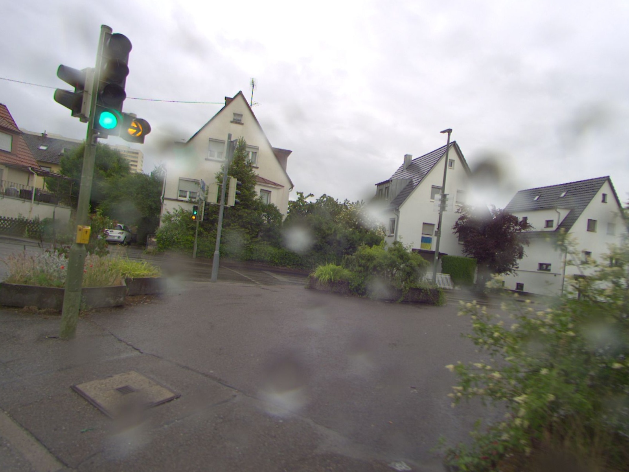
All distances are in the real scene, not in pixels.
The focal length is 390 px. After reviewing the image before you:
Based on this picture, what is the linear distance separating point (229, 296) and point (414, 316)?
13.5 feet

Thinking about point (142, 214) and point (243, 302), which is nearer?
point (243, 302)

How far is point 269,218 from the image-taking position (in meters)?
24.5

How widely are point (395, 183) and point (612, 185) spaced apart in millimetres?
20538

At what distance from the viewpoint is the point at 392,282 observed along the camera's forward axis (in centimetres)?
1171

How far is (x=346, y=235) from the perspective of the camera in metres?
25.7

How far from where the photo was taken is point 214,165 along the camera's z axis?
87.1ft

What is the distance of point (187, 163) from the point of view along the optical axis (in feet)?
85.9

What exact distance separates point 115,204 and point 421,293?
971 inches

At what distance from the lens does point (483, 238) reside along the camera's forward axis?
2753cm

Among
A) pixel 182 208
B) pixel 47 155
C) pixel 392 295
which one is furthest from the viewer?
pixel 47 155

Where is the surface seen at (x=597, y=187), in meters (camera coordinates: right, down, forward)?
(25.91, -4.31, 34.34)

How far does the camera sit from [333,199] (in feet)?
147

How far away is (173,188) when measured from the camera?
1022 inches

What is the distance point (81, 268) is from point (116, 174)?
3749cm

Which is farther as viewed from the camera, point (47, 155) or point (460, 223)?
point (47, 155)

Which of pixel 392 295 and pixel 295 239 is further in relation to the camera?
pixel 295 239

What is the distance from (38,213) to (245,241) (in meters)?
15.2

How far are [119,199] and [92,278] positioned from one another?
85.8 ft

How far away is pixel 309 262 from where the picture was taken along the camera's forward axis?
81.4 ft

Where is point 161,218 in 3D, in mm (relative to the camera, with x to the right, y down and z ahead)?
(-9955, -1053, 25875)

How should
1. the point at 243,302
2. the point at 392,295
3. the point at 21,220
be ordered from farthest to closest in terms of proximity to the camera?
the point at 21,220
the point at 392,295
the point at 243,302

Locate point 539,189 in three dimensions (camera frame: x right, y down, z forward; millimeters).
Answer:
(24726, -4934, 41537)
